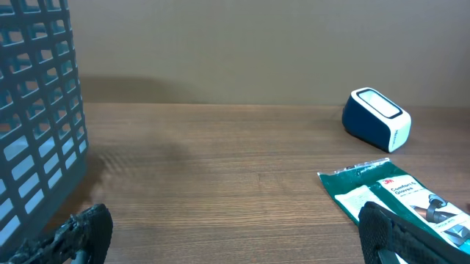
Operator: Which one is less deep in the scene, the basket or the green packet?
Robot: the basket
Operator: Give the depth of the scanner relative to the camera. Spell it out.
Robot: four hundred forty-eight millimetres
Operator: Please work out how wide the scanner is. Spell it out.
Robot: one hundred thirty-one millimetres
